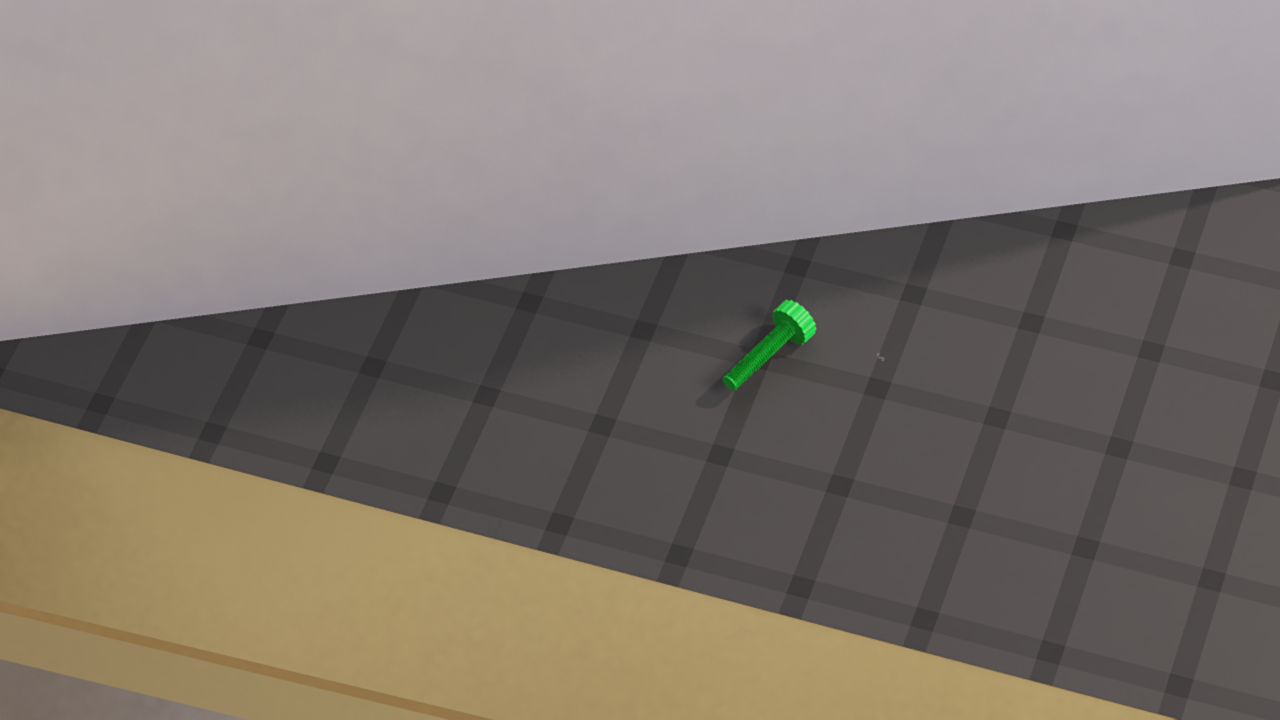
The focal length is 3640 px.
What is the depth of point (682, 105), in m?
0.962
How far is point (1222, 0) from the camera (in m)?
0.954
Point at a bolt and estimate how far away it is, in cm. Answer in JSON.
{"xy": [785, 330], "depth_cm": 98.5}
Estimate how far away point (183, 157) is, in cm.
95.6
